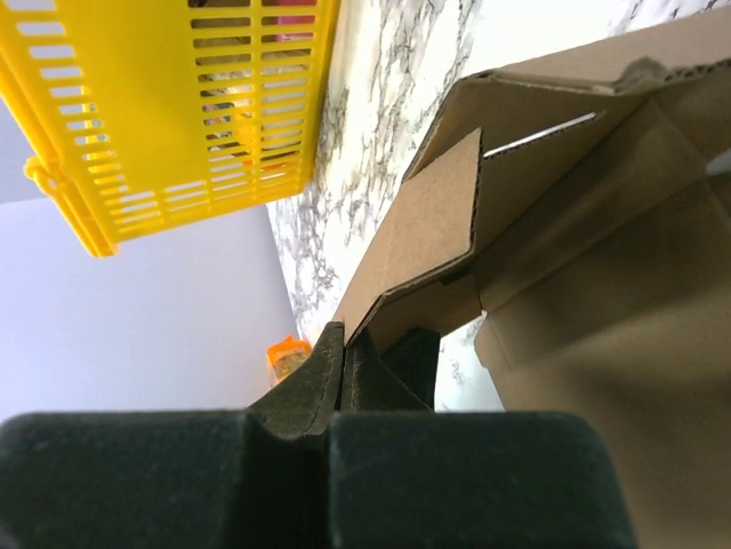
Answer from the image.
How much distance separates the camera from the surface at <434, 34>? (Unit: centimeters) 23.0
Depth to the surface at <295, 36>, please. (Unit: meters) 0.349
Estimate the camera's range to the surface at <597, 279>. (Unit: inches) 6.2
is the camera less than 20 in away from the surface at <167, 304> No
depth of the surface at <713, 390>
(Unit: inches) 5.0
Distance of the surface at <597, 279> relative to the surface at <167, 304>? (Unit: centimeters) 80.9
